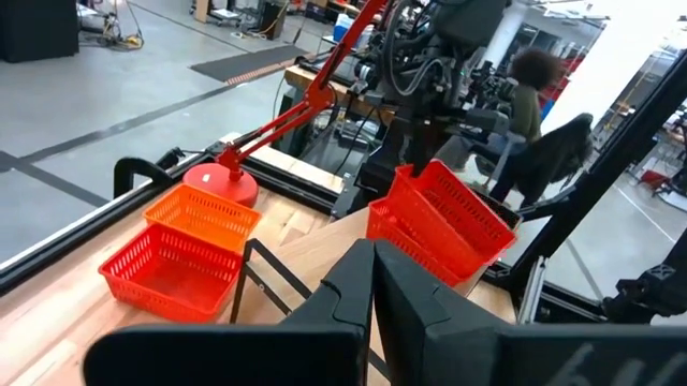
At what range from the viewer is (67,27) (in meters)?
2.910

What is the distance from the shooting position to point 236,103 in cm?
333.6

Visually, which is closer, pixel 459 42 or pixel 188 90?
pixel 459 42

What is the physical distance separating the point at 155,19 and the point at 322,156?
12.241 ft

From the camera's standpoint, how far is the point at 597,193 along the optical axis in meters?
0.615

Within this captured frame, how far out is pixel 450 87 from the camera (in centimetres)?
42.3

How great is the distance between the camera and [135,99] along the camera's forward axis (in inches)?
110.12

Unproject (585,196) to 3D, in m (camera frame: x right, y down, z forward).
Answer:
(0.435, 0.002, 0.624)

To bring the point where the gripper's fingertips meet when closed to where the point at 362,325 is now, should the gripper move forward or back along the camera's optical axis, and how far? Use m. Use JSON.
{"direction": "back", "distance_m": 0.052}

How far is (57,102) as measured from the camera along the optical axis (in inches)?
94.05

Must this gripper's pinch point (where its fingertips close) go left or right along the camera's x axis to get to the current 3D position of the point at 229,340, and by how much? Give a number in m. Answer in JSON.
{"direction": "left", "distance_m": 0.021}

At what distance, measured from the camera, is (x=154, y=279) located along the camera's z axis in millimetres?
497

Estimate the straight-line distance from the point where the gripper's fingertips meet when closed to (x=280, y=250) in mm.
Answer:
323

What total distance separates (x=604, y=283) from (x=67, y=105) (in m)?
4.145

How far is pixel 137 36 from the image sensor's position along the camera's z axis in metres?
3.821

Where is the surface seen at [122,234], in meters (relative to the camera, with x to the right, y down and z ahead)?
(-0.352, 0.061, 0.546)

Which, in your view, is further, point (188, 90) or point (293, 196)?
point (188, 90)

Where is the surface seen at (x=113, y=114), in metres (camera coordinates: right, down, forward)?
(-1.690, -0.593, 2.503)

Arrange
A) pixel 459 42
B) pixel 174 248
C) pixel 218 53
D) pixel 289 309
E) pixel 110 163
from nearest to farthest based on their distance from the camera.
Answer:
1. pixel 289 309
2. pixel 459 42
3. pixel 174 248
4. pixel 110 163
5. pixel 218 53

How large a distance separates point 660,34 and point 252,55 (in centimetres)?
455.3

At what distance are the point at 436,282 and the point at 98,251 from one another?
0.580m

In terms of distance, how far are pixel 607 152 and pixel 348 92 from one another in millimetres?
1278

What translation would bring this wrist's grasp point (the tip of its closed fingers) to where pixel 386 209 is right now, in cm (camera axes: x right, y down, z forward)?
(4.4, -0.1, 34.9)

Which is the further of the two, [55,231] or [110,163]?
[110,163]

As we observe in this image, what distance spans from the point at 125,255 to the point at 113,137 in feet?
7.290

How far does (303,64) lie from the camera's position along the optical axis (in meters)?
1.841

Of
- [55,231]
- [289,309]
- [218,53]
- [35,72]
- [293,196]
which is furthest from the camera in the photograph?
[218,53]
